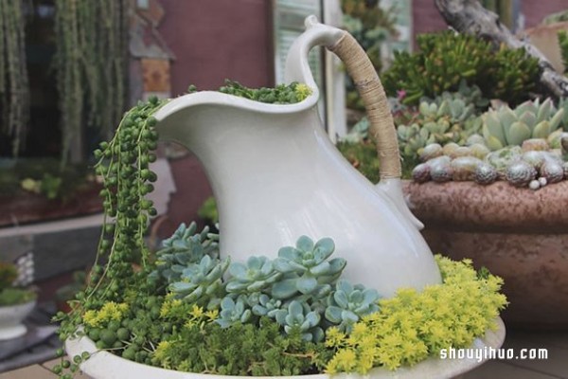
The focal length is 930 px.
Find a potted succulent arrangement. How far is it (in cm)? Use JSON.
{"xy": [485, 169], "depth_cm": 105.7}
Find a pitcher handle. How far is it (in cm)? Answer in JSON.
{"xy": [372, 109], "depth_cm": 90.8}
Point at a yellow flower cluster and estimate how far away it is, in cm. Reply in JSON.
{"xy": [420, 321], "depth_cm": 76.0}
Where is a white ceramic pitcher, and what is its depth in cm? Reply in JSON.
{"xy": [303, 173], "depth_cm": 83.2}
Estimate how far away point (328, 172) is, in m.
0.842
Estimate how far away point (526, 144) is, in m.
1.110
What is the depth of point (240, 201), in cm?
83.9
